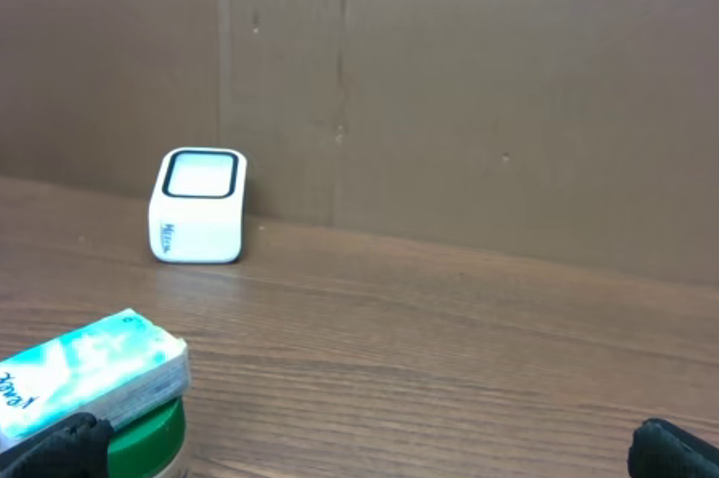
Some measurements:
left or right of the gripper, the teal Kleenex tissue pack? Left.
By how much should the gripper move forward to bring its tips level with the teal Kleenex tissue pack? 10.2 cm.
